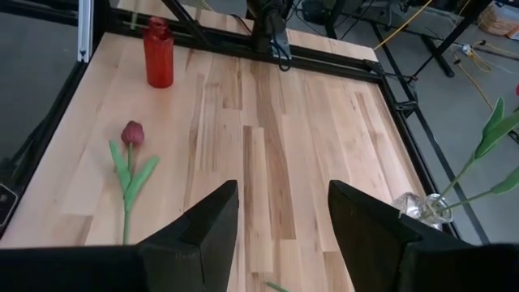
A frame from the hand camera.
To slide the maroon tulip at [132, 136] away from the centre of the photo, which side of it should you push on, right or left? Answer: Right
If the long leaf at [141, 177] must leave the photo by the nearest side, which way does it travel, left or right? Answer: Left
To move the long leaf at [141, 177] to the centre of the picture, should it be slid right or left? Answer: Right
